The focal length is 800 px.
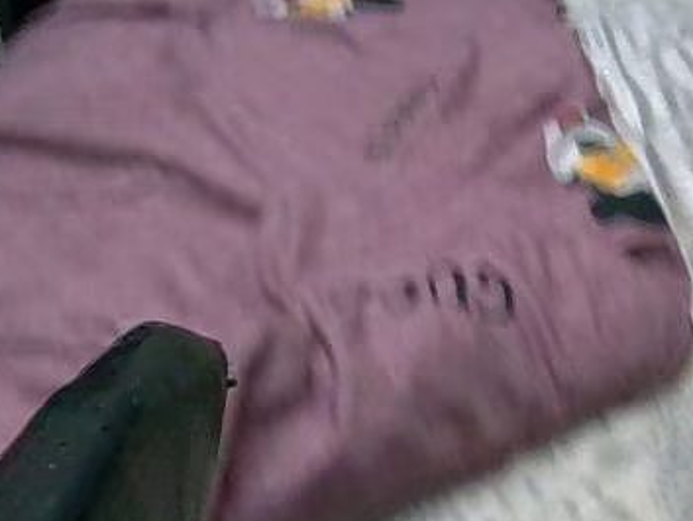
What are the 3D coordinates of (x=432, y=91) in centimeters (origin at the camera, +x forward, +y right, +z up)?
(60.6, 6.6, 12.7)

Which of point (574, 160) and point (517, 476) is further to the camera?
point (574, 160)

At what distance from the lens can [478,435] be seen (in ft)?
1.114

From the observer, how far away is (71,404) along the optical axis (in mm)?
77

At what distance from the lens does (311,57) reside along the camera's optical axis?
0.659 meters

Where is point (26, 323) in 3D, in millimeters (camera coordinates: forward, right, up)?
(417, -160, -32)

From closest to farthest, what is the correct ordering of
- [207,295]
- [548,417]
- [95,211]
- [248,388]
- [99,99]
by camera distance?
[248,388] → [548,417] → [207,295] → [95,211] → [99,99]

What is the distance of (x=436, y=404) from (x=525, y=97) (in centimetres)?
33.9

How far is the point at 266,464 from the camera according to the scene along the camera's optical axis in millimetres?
294

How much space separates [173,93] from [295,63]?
0.332 ft

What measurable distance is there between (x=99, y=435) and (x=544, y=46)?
2.121ft

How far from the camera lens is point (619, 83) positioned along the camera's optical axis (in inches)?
26.57

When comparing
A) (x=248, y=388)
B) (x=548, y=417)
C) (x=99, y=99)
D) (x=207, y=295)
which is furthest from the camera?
(x=99, y=99)

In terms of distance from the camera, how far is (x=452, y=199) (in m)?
0.501

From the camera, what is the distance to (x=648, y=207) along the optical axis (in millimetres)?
498

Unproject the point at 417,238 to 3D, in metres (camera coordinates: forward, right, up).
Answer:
(0.393, 0.035, 0.010)

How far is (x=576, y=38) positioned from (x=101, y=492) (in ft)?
2.203

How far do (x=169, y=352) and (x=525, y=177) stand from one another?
17.83 inches

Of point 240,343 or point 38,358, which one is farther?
point 38,358

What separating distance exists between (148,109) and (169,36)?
0.129m

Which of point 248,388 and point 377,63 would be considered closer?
point 248,388

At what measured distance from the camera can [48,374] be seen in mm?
386

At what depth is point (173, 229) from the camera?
18.83 inches
